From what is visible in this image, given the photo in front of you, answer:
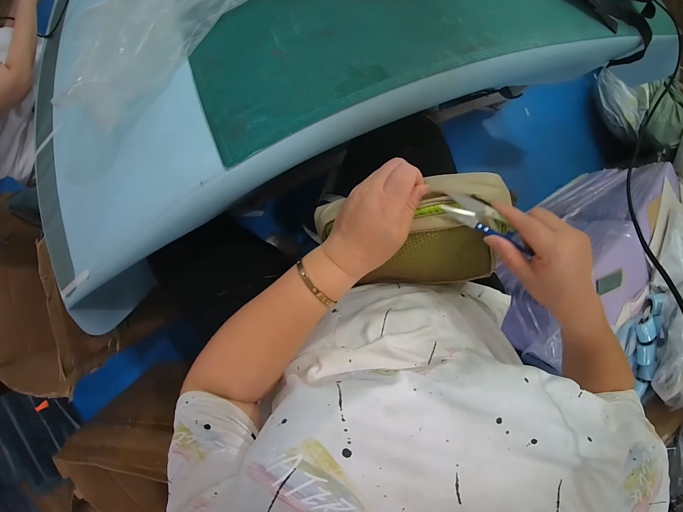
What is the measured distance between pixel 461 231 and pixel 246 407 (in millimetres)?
290

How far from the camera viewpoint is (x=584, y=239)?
230mm

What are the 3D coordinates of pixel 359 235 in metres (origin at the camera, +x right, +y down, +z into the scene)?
(0.016, -0.018, 0.280)

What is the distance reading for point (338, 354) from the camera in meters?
0.322

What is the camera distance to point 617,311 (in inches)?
20.62

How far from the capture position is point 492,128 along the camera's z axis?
3.159 ft

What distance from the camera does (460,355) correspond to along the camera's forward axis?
0.266 meters

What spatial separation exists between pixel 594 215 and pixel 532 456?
2.609ft

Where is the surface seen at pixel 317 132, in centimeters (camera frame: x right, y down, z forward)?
(-3.2, -14.6, 35.2)

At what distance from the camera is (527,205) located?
0.978m

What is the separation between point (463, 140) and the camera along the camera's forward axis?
985mm

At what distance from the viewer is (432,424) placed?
20.0 centimetres

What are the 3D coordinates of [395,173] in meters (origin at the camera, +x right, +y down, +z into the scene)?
(0.047, -0.074, 0.271)

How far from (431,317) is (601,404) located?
0.216 m

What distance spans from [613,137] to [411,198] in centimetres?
120.7

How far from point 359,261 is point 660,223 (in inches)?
34.48

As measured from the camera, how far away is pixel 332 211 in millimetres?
345

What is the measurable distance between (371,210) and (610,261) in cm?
61.5
